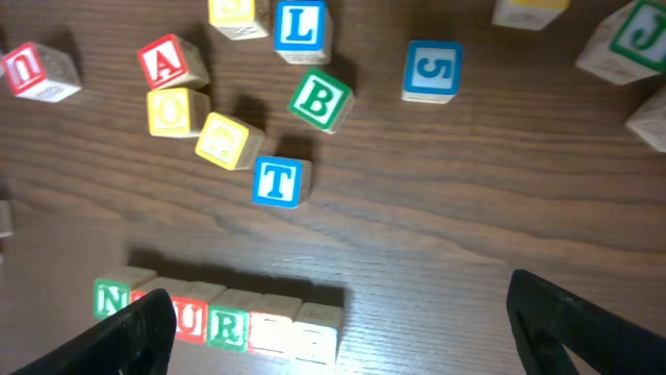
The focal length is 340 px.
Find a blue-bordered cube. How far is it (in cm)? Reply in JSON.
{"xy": [281, 191], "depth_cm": 21.5}
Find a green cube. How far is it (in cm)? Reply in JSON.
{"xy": [323, 100], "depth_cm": 20.6}
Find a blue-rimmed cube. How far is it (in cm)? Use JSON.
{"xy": [433, 67], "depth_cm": 19.4}
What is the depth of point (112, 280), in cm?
24.4
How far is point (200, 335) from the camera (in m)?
0.233
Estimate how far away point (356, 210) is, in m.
0.238
